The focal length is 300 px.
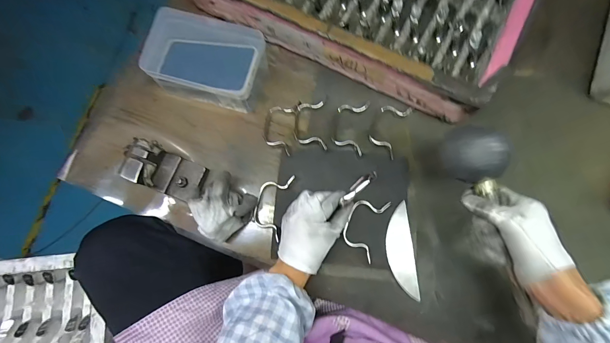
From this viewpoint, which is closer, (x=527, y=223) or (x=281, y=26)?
(x=527, y=223)

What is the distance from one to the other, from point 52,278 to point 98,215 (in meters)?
0.885

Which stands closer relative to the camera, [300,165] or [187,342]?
[187,342]

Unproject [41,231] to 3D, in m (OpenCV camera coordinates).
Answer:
(-1.164, 0.265, 1.308)

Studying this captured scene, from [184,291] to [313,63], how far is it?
428 mm

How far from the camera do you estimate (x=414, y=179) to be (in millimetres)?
482

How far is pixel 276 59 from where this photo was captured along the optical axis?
0.547 meters

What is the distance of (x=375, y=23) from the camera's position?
0.538m

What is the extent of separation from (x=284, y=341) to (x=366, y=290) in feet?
0.504

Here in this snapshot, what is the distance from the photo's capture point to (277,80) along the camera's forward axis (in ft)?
1.776

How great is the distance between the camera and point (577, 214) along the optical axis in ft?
1.592

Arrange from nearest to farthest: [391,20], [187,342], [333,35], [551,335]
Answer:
[551,335]
[187,342]
[333,35]
[391,20]

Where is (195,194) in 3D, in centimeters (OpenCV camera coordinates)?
(-15.6, 3.2, 42.2)

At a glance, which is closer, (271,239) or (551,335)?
(551,335)

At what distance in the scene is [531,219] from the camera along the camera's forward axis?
32.7 centimetres

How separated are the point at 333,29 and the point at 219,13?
0.233 m

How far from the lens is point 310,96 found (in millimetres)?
523

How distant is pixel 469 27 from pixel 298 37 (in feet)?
0.975

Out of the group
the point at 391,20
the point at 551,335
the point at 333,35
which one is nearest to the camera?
the point at 551,335

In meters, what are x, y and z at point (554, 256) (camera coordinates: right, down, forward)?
(0.252, 0.086, 0.302)

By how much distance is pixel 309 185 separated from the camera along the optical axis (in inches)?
18.58

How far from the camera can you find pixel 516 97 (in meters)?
0.512

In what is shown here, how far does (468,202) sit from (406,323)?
211 mm
